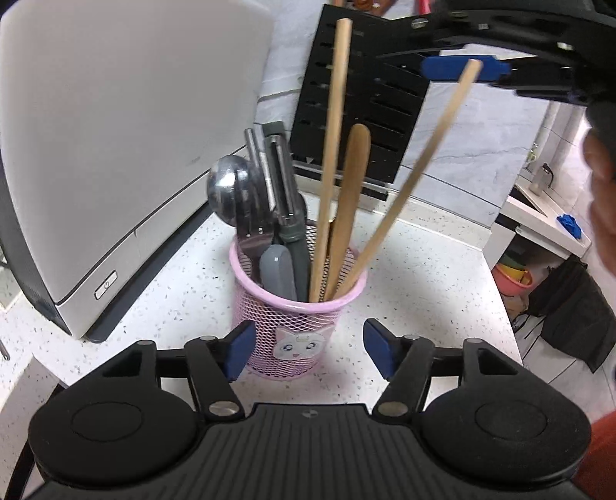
I'd like to know the distance between the grey handle @ (275,269) and the black knife block @ (366,112). A rough figure will do. Write numbers in words.
Two hundred eighty-two millimetres

Give me the range from the camera to the white appliance @ (116,135). A rough figure will do. Write numbers in words.
One hundred forty-four millimetres

Depth estimate for the black knife block @ (366,112), please. A rough figure will do. Write numbers in words.
Three hundred thirty-seven millimetres

Please determine how far apart the steel spoon @ (227,189) and the white appliance @ (116,135) are. A rough figure will do. Write numbers in words.
One hundred millimetres

depth from camera for the grey handle @ (275,269)
A rough figure will do. Write numbers in words.
One hundred fifty-seven millimetres

Say the depth of the surface at (459,444). A rough figure will do. Write numbers in words.
Forty-five millimetres

